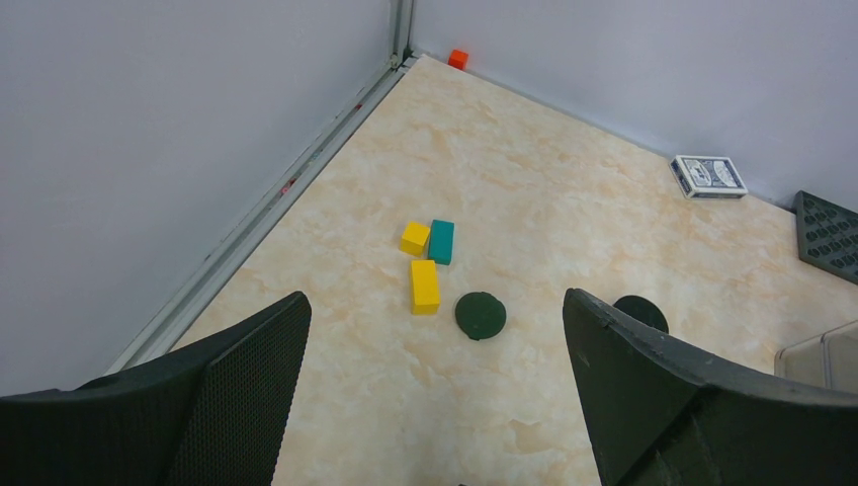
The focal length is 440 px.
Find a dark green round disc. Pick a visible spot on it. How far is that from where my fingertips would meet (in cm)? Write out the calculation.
Where the fingertips would meet: at (436, 300), depth ≈ 14.9 cm
Dark green round disc: at (481, 313), depth ≈ 44.8 cm
Ahead = object depth - fingertip depth = 44.8 - 14.9 = 29.9 cm
Right of the fingertips ≈ 4.6 cm
Down from the fingertips ≈ 5.2 cm
Distance = √(ahead² + right² + down²) = √(29.9² + 4.6² + 5.2²) = 30.7 cm
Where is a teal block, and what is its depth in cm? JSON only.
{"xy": [442, 227], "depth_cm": 49.3}
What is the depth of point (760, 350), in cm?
48.7
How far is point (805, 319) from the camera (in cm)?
52.1
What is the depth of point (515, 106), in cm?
64.8
